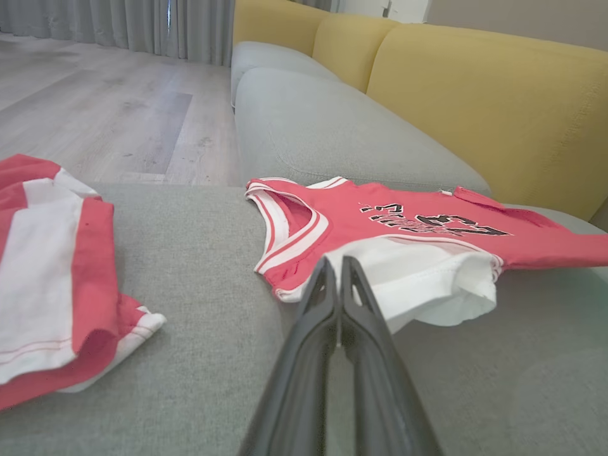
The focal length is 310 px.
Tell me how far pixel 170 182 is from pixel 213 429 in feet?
3.58

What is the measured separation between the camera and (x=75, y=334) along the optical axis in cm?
16.7

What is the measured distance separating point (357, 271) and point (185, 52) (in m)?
3.65

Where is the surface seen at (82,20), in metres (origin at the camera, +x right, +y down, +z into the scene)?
(-1.906, -1.793, 2.838)

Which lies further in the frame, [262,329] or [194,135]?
[194,135]

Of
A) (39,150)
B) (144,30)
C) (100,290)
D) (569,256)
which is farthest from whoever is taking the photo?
(144,30)

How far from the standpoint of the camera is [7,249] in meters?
0.19

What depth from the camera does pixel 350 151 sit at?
2.159ft

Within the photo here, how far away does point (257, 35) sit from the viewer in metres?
2.43

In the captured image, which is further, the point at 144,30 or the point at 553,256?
the point at 144,30

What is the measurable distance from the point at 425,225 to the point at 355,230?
0.09m

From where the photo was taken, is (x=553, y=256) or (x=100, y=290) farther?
(x=553, y=256)

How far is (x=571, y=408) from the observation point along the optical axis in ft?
0.64

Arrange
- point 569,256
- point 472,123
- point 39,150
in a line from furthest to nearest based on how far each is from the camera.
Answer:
point 39,150
point 472,123
point 569,256

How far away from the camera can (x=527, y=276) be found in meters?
0.32

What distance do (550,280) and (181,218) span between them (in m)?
0.41

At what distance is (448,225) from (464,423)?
0.717ft

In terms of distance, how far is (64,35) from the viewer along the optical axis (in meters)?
2.86

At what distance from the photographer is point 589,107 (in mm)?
590

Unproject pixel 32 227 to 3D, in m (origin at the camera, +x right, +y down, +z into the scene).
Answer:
(-0.176, 0.000, 0.214)

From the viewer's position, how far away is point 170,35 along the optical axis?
3.02 m

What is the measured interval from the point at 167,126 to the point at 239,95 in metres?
0.48

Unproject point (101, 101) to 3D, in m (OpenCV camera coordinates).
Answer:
(-1.045, -0.657, 1.710)
